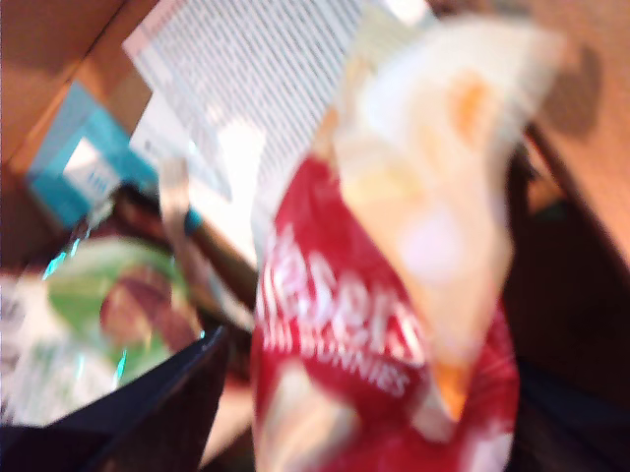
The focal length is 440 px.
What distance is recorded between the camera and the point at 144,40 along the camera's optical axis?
0.17 m

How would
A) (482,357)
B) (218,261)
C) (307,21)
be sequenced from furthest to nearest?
(218,261) > (307,21) > (482,357)

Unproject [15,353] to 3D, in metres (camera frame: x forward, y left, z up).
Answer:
(0.161, 0.110, -0.040)

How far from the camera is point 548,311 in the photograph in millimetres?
149

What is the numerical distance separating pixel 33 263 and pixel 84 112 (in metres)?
0.07

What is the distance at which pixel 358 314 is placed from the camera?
0.307 feet

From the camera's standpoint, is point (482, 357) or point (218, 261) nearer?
point (482, 357)

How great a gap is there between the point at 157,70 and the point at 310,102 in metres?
0.07

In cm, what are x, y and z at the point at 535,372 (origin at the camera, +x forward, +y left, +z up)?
(9.8, -4.7, -2.9)

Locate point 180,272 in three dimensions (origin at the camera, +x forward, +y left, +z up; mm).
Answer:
(160, 51, -11)

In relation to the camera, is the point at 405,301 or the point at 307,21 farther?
the point at 307,21

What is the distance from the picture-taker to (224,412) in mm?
156

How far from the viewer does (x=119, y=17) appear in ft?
0.57

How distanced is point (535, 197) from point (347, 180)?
0.242 feet

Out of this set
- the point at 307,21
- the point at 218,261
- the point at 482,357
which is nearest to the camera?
the point at 482,357

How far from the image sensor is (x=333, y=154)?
105mm

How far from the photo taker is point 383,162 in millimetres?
96

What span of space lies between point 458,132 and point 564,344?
0.10m

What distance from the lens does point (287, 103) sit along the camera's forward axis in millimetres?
159

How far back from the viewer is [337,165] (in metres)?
0.10

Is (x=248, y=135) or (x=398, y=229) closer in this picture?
(x=398, y=229)

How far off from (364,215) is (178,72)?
4.50 inches

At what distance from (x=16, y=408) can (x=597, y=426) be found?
175 mm
